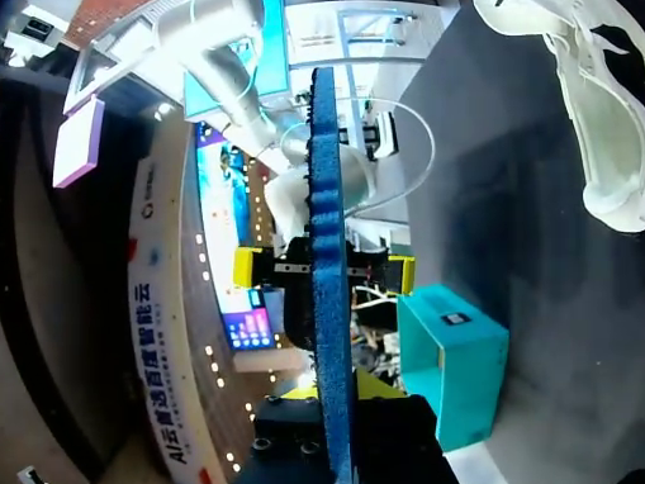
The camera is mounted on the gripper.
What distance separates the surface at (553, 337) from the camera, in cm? 26
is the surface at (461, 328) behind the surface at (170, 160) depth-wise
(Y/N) N
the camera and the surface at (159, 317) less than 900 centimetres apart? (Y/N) Y
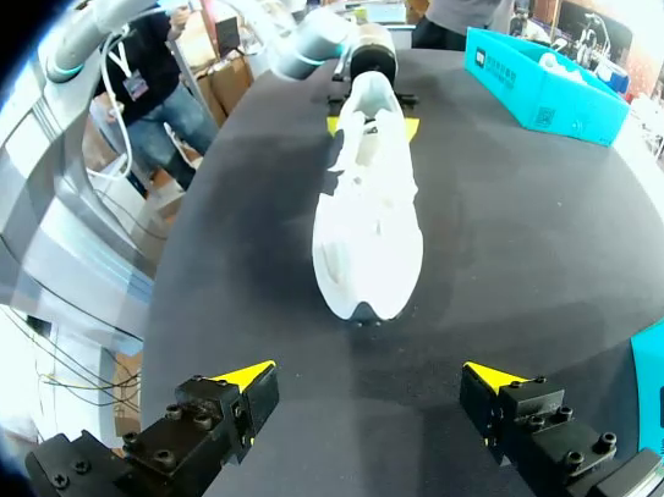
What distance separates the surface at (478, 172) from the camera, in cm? 31
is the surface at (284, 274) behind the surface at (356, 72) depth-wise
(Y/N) N
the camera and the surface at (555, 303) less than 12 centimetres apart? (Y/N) N
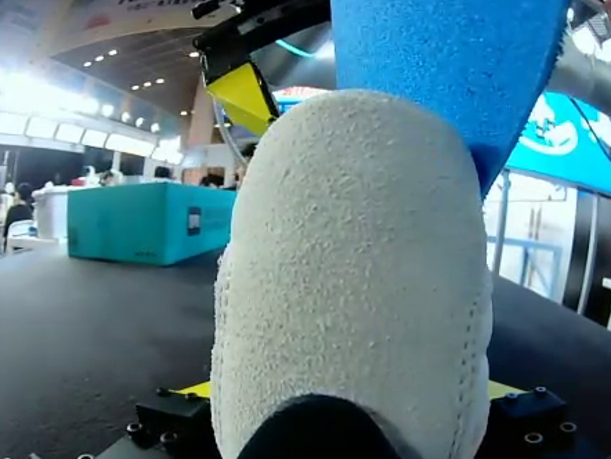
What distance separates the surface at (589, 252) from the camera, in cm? 118
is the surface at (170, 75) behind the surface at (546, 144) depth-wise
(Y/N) Y
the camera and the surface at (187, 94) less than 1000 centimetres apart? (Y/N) Y
